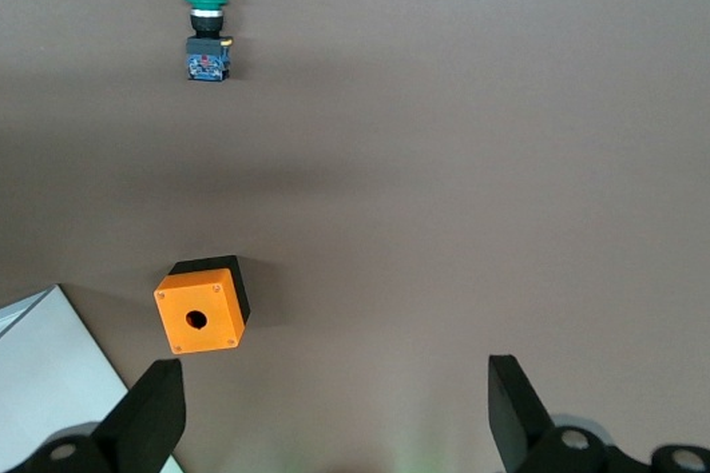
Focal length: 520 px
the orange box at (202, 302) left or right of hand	left
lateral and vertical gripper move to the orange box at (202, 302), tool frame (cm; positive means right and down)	(-15.9, 11.2)
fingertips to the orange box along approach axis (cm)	35.8
